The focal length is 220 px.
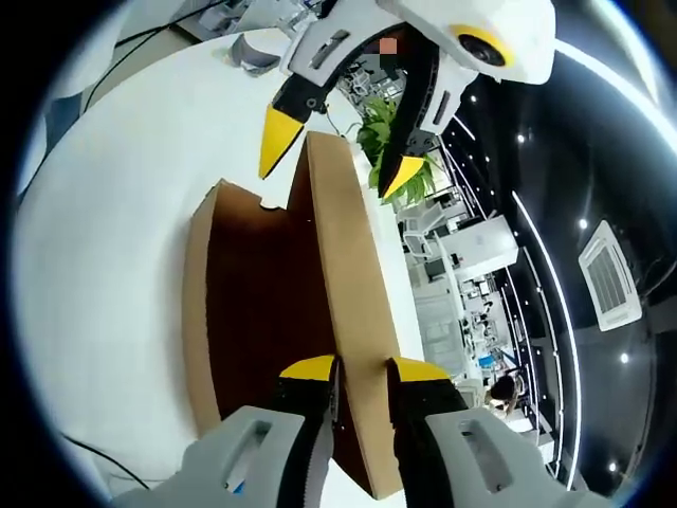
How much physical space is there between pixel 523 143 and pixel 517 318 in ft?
13.461

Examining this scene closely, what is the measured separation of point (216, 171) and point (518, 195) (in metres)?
5.059

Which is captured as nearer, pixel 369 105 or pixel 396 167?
pixel 396 167

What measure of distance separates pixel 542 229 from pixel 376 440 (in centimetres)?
481.5

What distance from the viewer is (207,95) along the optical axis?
304mm

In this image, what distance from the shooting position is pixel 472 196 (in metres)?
5.066

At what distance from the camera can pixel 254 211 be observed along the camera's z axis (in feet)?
0.875

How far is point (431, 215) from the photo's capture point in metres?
2.509

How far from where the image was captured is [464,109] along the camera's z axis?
3823 mm

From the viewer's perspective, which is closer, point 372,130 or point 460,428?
point 460,428

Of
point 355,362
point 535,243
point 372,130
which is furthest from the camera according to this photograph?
point 535,243

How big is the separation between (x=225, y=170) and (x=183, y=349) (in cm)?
29.4

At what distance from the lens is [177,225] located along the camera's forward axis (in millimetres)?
227

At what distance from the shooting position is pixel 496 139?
10.998 ft

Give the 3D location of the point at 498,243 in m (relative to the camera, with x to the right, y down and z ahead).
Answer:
(3.542, -0.381, 4.562)

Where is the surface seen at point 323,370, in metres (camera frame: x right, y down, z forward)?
(-0.013, 0.050, 0.092)

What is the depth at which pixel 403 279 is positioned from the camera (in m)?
0.964
